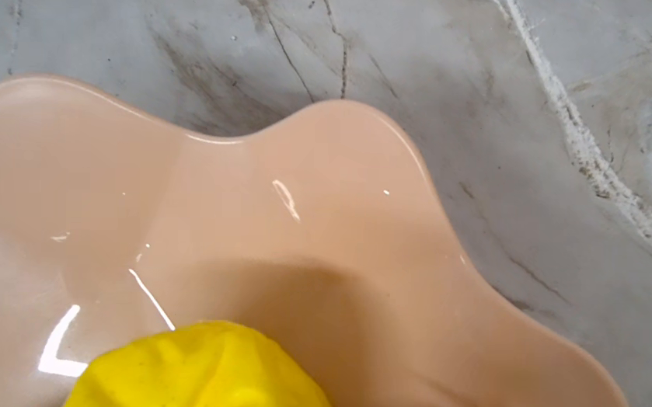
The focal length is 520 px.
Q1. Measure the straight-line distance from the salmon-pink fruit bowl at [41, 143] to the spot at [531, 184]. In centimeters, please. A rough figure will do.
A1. Roughly 16 cm.

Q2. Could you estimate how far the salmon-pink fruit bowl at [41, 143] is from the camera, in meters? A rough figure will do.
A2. Roughly 0.17 m.

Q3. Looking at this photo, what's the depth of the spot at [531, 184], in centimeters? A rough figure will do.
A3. Roughly 20 cm.

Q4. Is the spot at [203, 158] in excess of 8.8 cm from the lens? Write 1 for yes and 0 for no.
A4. 1

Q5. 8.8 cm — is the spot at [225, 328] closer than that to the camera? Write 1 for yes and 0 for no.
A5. 0

